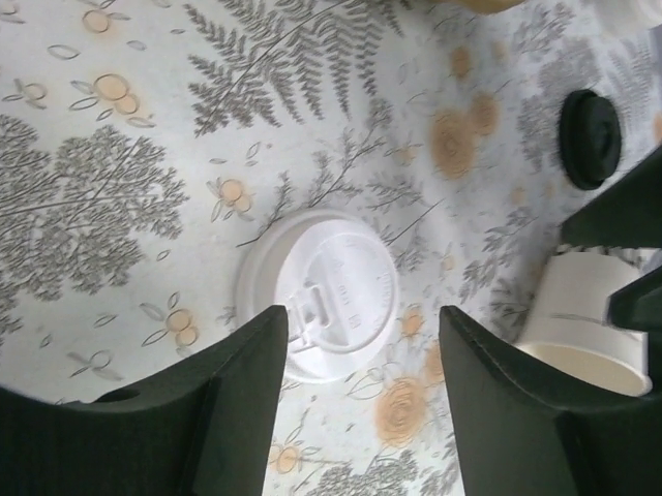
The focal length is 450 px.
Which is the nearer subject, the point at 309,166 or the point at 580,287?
the point at 309,166

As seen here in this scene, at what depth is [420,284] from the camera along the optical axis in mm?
273

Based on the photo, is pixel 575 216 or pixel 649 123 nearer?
pixel 575 216

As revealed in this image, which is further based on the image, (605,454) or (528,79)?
(528,79)

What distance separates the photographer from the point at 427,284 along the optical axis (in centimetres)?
27.6

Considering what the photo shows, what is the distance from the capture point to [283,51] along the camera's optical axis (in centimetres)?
21.9

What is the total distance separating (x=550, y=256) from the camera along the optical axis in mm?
354

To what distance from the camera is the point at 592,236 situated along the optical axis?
239mm

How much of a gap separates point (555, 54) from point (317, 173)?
0.262 metres

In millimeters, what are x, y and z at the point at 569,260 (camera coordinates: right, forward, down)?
(179, 318, 10)

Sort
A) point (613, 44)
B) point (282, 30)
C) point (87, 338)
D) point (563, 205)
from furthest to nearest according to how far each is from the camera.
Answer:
point (613, 44) > point (563, 205) > point (282, 30) > point (87, 338)

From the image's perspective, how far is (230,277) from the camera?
20.7 centimetres

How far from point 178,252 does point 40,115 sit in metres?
0.068

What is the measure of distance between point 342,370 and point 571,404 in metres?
0.165

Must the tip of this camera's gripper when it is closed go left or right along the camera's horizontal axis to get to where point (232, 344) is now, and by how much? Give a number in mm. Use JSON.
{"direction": "left", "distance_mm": 35}

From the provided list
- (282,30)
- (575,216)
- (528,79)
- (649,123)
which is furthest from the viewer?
(649,123)

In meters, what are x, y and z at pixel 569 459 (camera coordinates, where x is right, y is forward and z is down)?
(0.030, 0.052, 0.026)

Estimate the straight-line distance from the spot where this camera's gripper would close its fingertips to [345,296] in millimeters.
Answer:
76

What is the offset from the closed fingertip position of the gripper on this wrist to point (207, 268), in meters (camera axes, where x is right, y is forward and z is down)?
(-0.065, 0.052, -0.011)

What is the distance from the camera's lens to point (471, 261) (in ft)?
0.981

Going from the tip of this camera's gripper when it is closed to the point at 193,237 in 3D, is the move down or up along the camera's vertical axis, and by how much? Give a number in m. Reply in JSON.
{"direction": "up", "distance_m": 0.025}

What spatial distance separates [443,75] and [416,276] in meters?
0.130

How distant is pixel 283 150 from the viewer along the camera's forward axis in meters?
0.220

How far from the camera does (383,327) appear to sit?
23.9 centimetres

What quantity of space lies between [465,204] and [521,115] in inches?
3.83

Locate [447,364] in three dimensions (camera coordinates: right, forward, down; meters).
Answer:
(0.036, 0.134, 0.036)

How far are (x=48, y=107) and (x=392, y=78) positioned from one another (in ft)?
0.559
